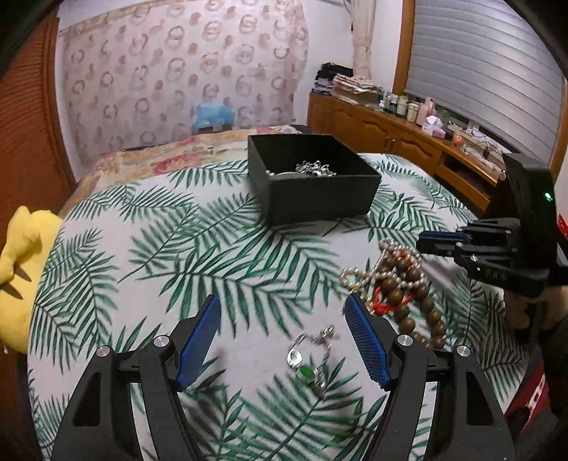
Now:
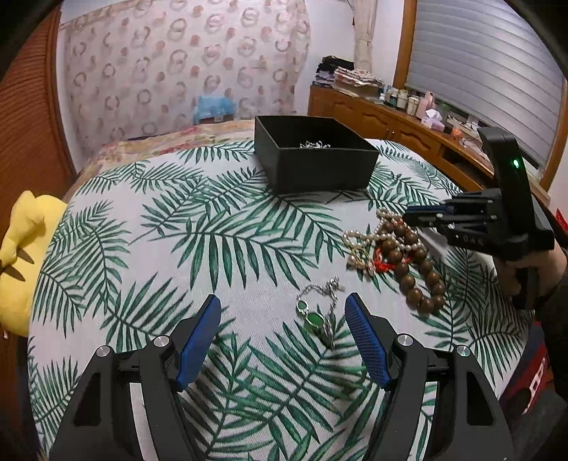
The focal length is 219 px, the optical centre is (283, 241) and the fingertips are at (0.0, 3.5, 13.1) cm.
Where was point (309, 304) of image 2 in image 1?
[302, 355]
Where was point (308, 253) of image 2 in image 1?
[302, 297]
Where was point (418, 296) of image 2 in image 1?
[418, 339]
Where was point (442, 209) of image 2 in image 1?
[459, 237]
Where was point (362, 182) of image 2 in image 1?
[362, 207]
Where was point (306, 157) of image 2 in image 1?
[300, 187]
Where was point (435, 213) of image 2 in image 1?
[454, 242]
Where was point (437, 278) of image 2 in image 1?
[439, 316]
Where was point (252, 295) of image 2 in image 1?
[242, 345]
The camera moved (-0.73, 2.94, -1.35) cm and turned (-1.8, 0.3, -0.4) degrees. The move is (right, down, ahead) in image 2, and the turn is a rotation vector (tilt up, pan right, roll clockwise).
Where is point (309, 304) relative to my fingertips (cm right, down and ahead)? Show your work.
Same point in image 1: (302, 355)
Lens distortion: too large to triangulate
Estimated depth ≈ 15.4 cm
Right of the camera ≈ 1.9 cm
Down from the camera ≈ 4.6 cm
Offset = (right, down, depth) - fingertips = (1.9, 4.6, 15.4) - (0.0, 3.5, 13.1) = (1.9, 1.1, 2.3) cm
If I closed now, would that point be between the fingertips? no
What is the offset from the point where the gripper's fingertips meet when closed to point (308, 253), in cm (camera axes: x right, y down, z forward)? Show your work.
Same point in image 1: (302, 297)
Lens distortion: small
With the camera's turn undone = (302, 297) rotated by (1.8, -0.3, 0.4) degrees = (300, 290)
Disparity in y = 290 - 253 = 37 px
Pixels from centre = 290 - 241 = 49 px
Depth = (focal length * move down - pixels from centre * move ahead) / disparity = (219 * 2.94 - 49 * (-1.35)) / 37 = (643.86 - (-66.15)) / 37 = 710.01 / 37 = 19.2 cm
Right of the camera = (x - centre x) * depth / focal length = (308 - 283) * 19.2 / 219 = 2.2 cm
Down from the camera = (y - centre y) * depth / focal length = (253 - 241) * 19.2 / 219 = 1.1 cm
Offset = (right, down, depth) - fingertips = (2.2, 1.1, 19.2) - (0.0, 3.5, 13.1) = (2.2, -2.4, 6.1) cm
If I closed now, would that point be between the fingertips? no
